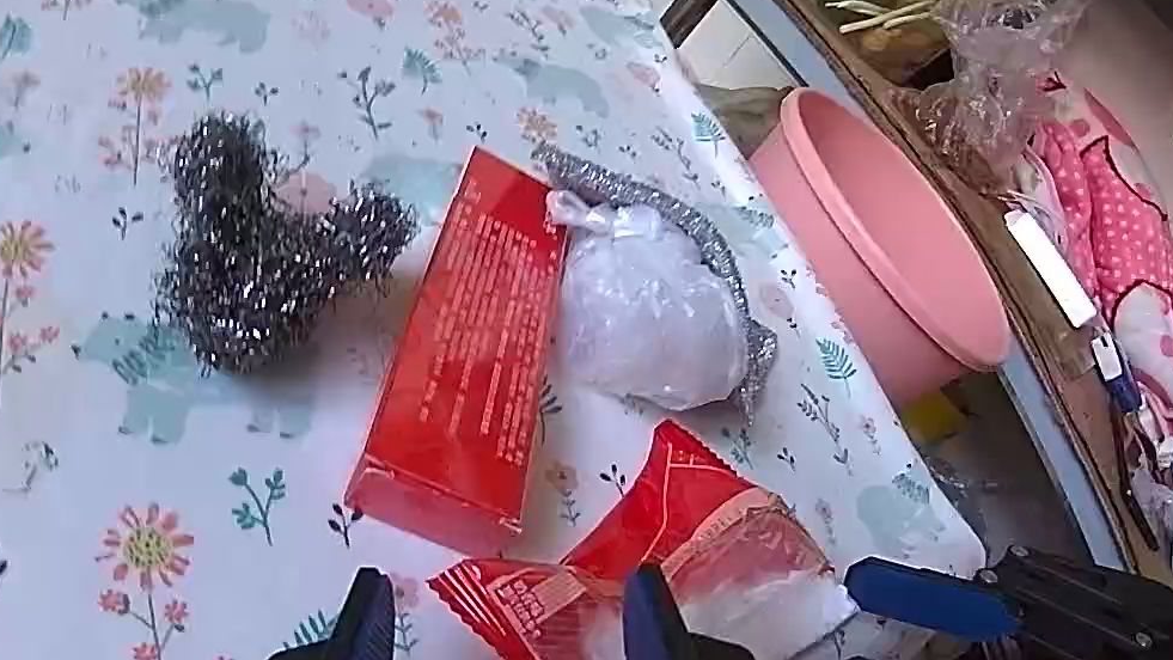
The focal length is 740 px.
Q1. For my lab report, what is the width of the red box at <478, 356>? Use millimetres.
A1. Probably around 41 mm.

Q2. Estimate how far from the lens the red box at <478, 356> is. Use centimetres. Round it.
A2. 19 cm, roughly.

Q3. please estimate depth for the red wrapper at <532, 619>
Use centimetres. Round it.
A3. 14 cm or so.

